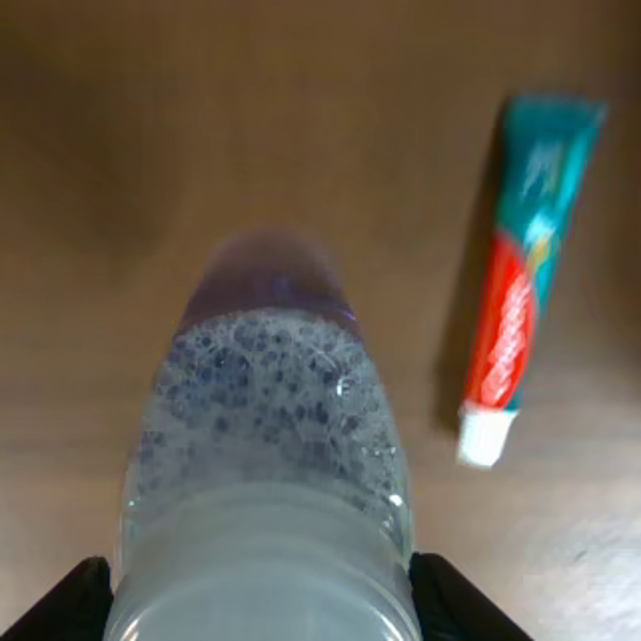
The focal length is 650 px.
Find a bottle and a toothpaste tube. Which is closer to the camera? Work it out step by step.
Bottle: at (264, 626), depth: about 7.7 cm
Toothpaste tube: at (550, 122), depth: about 25.0 cm
Depths: 7.7 < 25.0
Closer to the camera: bottle
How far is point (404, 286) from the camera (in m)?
0.272
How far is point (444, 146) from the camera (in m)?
0.260
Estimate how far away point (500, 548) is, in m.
0.297
